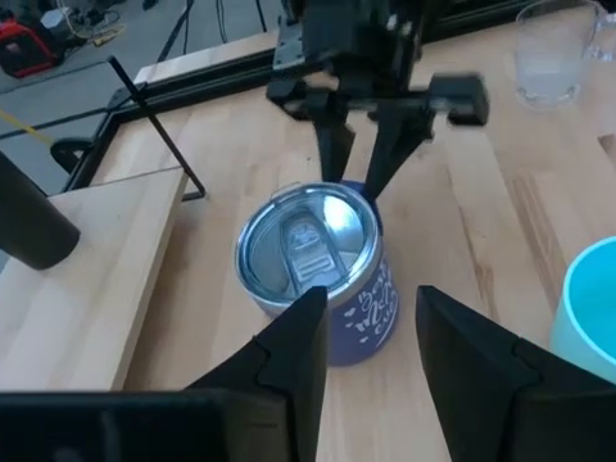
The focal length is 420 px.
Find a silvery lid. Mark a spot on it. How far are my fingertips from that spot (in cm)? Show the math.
Where the fingertips would meet: pixel (374, 308), depth: about 11.0 cm
Silvery lid: pixel (308, 239), depth: about 28.1 cm
Forward = object depth - fingertip depth = 28.1 - 11.0 = 17.1 cm
Right of the fingertips: about -2.8 cm
Down from the fingertips: about -1.6 cm
Total distance = sqrt(forward^2 + right^2 + down^2) = sqrt(17.1^2 + (-2.8)^2 + (-1.6)^2) = 17.4 cm
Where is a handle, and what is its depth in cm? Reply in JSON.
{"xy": [605, 50], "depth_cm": 46.9}
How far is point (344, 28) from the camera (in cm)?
26.0
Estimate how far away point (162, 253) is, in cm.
40.7
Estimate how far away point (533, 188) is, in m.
0.380
